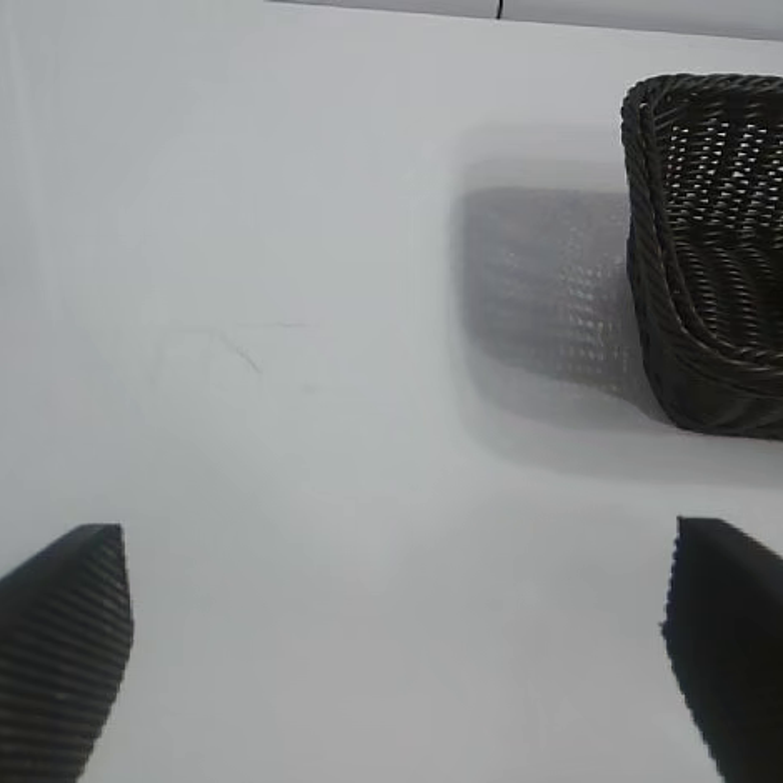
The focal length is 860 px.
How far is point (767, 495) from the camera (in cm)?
41.5
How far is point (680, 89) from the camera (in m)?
0.450
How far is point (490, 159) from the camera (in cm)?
56.2
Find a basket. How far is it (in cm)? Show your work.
Location: (760, 175)
Endpoints: (776, 79), (776, 438)
Apparent size = 438 - 79 = 359 px
Real size ≈ 19.0 cm
Distance from the camera = focal length * real size / apparent size = 860 * 19.0 / 359 = 45.5 cm
